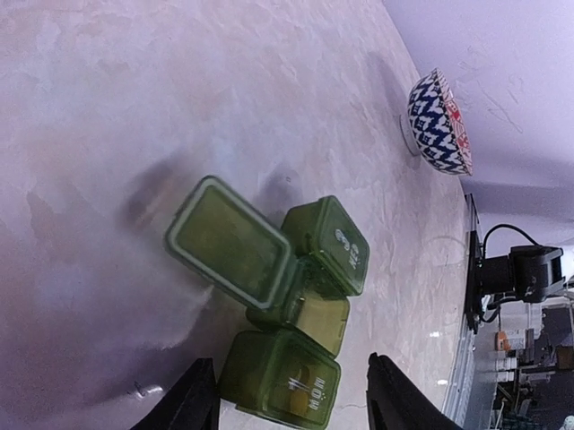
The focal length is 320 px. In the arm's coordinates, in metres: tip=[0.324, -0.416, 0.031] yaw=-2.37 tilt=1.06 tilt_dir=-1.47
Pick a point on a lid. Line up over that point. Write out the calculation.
Lid: at (218, 235)
Where the gripper would land: (292, 372)
Gap right in the image ≈ -0.024 m
Gap up in the image ≈ 0.043 m
Image right, in the arm's axes = (cos(yaw), sin(yaw)) = (cos(-2.37), sin(-2.37)) = (-0.717, -0.697)
Image up, in the arm's axes = (-sin(yaw), cos(yaw)) = (0.697, -0.717)
Move = gap right × image right + gap up × image up = -0.024 × (-0.717, -0.697) + 0.043 × (0.697, -0.717) = (0.047, -0.014) m
New position = tip + move = (0.324, -0.416) + (0.047, -0.014) = (0.371, -0.430) m
Length of the move = √(0.047² + (-0.014)²) = 0.049 m
Already lined up (within 0.02 m)? 0.049 ≥ 0.02, so no
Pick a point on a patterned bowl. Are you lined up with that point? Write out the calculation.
Patterned bowl: at (435, 134)
Where the gripper would land: (292, 372)
Gap right in the image ≈ 0.177 m
Gap up in the image ≈ 0.162 m
Image right, in the arm's axes = (cos(yaw), sin(yaw)) = (cos(-2.37), sin(-2.37)) = (-0.717, -0.697)
Image up, in the arm's axes = (-sin(yaw), cos(yaw)) = (0.697, -0.717)
Move = gap right × image right + gap up × image up = 0.177 × (-0.717, -0.697) + 0.162 × (0.697, -0.717) = (-0.014, -0.240) m
New position = tip + move = (0.324, -0.416) + (-0.014, -0.240) = (0.310, -0.656) m
Length of the move = √((-0.014)² + (-0.240)²) = 0.240 m
Lined up (within 0.02 m)? 0.240 ≥ 0.02, so no
